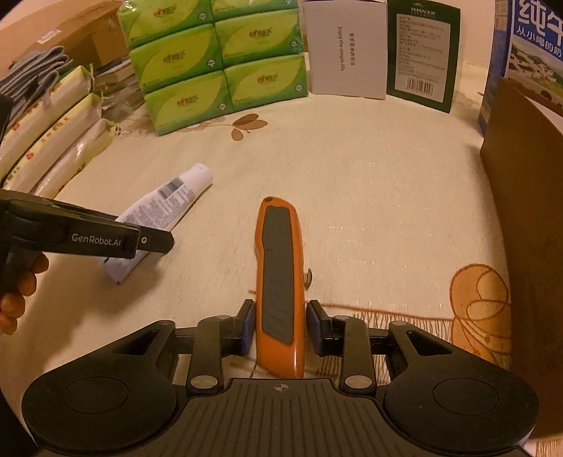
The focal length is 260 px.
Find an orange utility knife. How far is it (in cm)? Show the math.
Pixel: (280, 284)
Opposite edges: (256, 287), (304, 287)
Size in the image = 304 - 256 = 48 px
Actual size ≈ 2.6 cm
Depth = focal length × actual size / size in the image = 260 × 2.6 / 48 = 14.1 cm
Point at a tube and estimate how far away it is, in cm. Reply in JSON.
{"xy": [163, 207], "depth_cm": 21.6}
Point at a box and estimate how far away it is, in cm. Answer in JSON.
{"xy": [347, 32], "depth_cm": 30.7}
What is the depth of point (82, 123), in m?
0.349
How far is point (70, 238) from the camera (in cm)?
9.9
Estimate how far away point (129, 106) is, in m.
0.474
